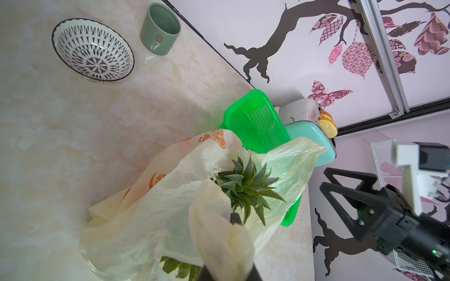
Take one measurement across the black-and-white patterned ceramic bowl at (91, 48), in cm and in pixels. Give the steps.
Physical span ≈ 10.3 cm
Opposite edges: (76, 73), (108, 27)
Span in the image = √((108 − 76)² + (73 − 27)²) = 56 px
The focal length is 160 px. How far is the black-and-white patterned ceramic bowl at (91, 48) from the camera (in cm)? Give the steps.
Distance = focal length × physical span / span in the image = 160 × 10.3 / 56 = 29.4 cm
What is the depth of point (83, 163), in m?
0.276
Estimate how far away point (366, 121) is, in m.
0.808
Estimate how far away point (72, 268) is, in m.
0.238
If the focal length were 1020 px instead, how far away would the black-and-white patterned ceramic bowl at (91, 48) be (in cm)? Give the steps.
Distance = focal length × physical span / span in the image = 1020 × 10.3 / 56 = 187.6 cm
